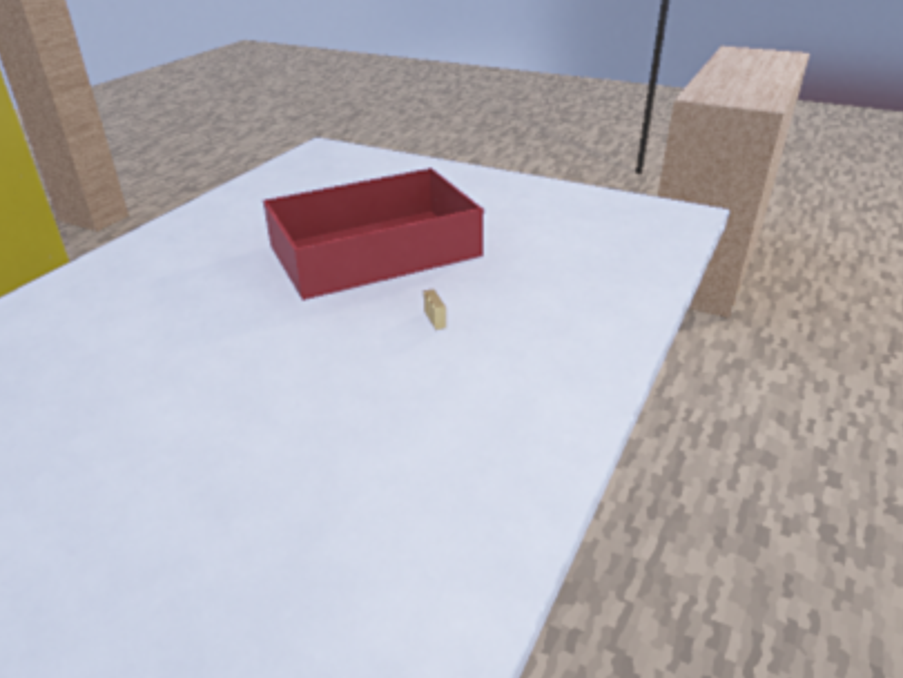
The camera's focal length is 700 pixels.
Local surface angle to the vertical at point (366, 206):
0 deg
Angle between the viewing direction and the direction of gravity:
55 deg
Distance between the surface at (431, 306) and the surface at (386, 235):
6.1 inches
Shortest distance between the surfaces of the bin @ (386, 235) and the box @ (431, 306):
4.3 inches
